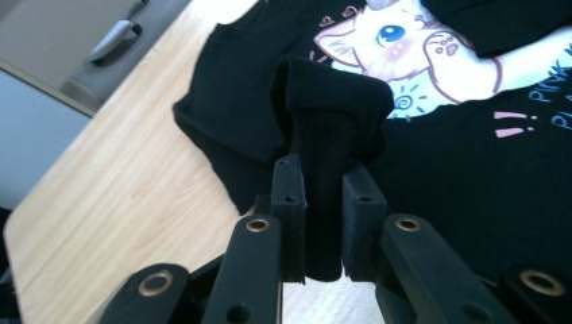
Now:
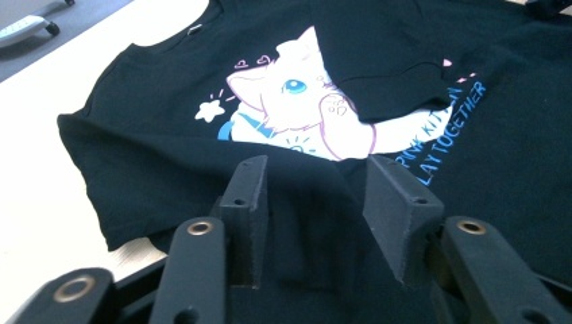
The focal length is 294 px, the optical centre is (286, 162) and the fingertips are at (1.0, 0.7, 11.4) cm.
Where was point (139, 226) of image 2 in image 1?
[258, 191]
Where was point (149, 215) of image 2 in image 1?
[264, 180]
